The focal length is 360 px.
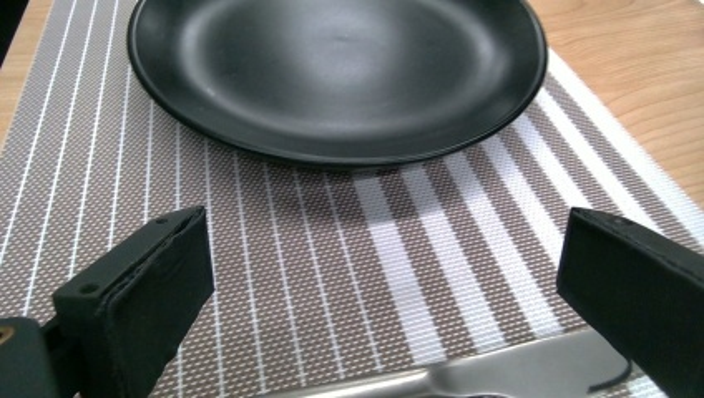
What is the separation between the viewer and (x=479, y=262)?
14.3cm

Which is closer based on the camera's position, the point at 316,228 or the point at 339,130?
the point at 316,228

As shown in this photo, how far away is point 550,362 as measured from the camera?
12.3 centimetres

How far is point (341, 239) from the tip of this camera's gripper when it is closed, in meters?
0.04

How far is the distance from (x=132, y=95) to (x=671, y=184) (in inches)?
10.72

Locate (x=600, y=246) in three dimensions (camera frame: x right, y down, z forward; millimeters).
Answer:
(51, 10, 73)

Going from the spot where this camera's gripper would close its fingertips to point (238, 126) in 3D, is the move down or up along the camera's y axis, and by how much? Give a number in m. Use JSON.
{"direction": "up", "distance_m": 0.038}

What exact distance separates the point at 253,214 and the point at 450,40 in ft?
0.51

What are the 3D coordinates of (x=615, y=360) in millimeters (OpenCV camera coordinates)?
(93, 57, 125)

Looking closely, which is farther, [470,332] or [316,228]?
[316,228]

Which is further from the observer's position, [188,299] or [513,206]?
[513,206]

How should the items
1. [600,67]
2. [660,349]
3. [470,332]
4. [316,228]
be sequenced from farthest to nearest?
[600,67] > [316,228] > [470,332] > [660,349]

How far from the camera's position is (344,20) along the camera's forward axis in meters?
0.23

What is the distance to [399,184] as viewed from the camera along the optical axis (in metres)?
0.16

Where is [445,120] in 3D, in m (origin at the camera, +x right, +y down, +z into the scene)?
(0.046, -0.037, 0.173)

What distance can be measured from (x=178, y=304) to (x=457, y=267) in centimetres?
10.4

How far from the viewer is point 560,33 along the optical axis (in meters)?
0.24

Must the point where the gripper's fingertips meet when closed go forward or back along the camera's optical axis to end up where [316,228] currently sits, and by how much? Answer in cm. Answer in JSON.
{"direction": "forward", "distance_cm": 3.6}

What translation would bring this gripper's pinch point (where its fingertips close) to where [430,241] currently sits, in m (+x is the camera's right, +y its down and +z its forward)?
(0.022, 0.011, 0.035)

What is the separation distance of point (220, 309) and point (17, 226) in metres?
0.09

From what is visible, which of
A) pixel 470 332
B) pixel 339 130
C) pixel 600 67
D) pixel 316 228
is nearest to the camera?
pixel 470 332

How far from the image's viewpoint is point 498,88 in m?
0.18

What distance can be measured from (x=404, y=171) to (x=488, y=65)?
0.277 feet

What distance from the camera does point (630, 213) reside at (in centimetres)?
16.0

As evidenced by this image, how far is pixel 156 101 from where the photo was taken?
0.15 meters

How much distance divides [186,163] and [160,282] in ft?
0.36

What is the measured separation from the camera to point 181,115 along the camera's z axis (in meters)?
0.14
